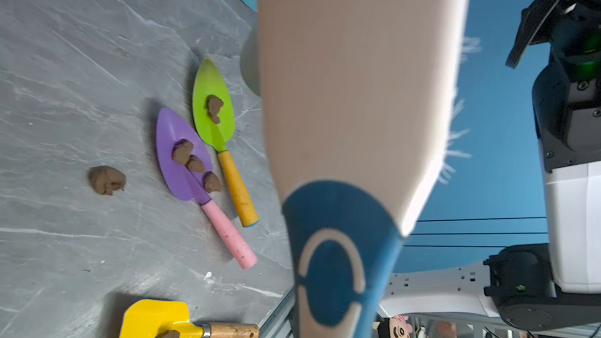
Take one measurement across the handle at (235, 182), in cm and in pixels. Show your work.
Physical span ≈ 10.1 cm
Edge pixels: (223, 151), (251, 224)
Apparent span = √((251 − 223)² + (224 − 151)²) = 78 px
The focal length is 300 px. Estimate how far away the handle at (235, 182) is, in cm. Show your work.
Distance from the camera = focal length × physical span / apparent span = 300 × 10.1 / 78 = 38.8 cm
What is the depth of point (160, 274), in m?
0.34
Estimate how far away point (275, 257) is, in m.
0.52
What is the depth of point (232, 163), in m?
0.41
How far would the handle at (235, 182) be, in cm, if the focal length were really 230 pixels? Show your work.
Distance from the camera = focal length × physical span / apparent span = 230 × 10.1 / 78 = 29.8 cm
